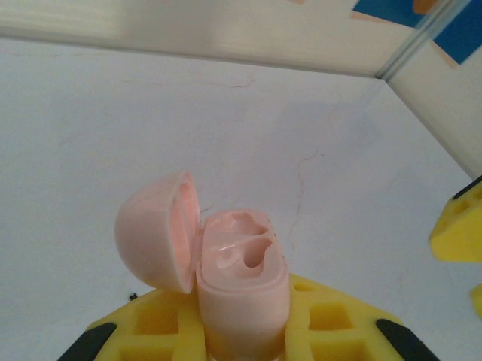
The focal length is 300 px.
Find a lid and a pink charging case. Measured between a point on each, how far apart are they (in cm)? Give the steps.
Lid: at (158, 222), depth: about 5.8 cm
Pink charging case: at (233, 257), depth: about 7.2 cm
Difference in the image plane: about 1.8 cm
Depth difference = 7.2 - 5.8 = 1.4 cm
Total distance = sqrt(difference in the image plane^2 + depth difference^2) = sqrt(1.8^2 + 1.4^2) = 2.3 cm
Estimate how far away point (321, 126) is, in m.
0.54
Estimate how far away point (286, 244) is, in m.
0.35
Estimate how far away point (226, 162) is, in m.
0.39
